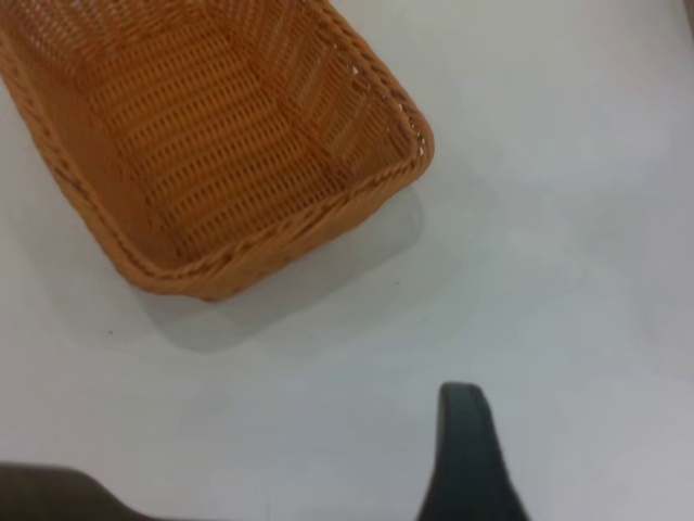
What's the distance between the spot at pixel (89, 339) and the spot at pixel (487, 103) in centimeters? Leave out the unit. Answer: 33.9
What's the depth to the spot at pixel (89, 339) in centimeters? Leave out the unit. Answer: 42.3
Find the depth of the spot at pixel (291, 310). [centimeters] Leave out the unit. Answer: 43.8
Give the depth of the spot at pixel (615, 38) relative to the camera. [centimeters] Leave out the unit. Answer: 55.4
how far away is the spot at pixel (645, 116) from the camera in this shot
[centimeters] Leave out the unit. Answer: 52.2
